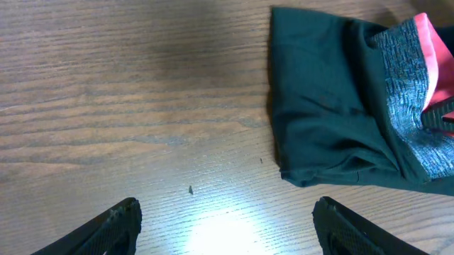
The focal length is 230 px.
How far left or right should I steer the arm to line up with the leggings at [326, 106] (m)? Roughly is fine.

0.11 meters to the right

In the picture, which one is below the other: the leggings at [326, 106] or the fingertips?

the fingertips

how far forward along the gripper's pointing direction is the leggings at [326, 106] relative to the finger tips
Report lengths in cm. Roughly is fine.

~17 centimeters

